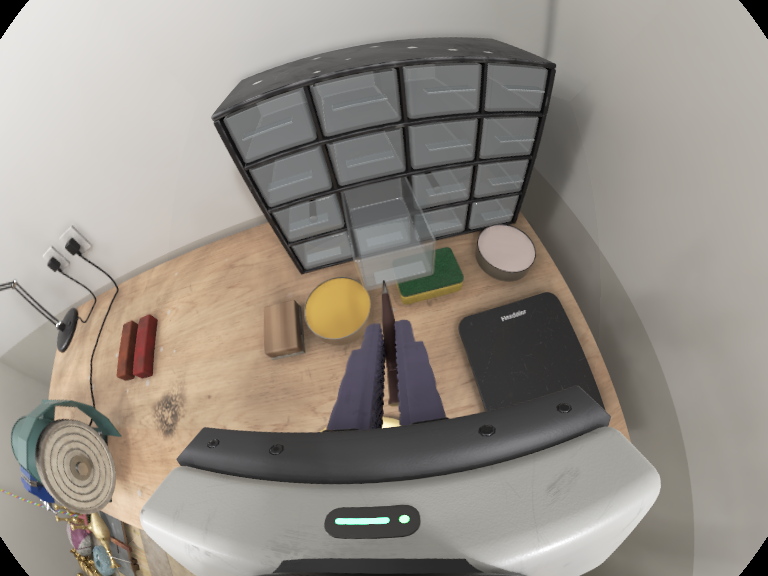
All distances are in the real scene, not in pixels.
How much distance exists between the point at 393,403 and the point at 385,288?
94mm

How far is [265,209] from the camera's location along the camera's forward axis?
32.7 centimetres

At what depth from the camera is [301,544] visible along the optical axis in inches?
1.37

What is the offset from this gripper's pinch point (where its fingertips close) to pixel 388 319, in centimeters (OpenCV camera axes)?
(-0.1, -1.3, 0.5)

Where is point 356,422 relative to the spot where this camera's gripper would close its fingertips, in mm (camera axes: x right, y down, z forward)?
(-14, 12, -114)

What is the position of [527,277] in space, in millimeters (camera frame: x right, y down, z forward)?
(232, -17, 405)

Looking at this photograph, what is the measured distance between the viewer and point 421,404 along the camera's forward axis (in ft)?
0.315

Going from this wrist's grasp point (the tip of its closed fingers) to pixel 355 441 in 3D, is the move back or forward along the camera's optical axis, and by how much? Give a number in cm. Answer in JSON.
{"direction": "back", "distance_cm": 13.8}

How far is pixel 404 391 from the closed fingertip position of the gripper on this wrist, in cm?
9.7

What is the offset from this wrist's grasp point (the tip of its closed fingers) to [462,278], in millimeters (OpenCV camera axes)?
(107, -50, 177)

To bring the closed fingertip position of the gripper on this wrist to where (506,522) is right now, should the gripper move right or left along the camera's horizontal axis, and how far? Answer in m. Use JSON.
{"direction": "right", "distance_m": 0.018}

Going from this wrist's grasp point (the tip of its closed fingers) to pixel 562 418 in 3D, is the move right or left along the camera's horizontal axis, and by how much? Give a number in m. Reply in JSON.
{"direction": "right", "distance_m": 0.043}

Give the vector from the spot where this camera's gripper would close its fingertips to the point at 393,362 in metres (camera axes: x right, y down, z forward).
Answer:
(0.002, 0.016, -0.014)

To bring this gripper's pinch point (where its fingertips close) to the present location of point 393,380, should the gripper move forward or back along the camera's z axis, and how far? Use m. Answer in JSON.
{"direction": "back", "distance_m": 0.020}

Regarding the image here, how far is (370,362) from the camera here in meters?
0.141

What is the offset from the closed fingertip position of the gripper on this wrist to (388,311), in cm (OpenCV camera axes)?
(-0.1, -1.8, 0.9)

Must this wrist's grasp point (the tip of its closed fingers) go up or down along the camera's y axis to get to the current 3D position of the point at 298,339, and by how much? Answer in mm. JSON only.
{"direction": "down", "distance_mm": 36}

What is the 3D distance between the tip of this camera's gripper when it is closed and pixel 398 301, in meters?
0.208
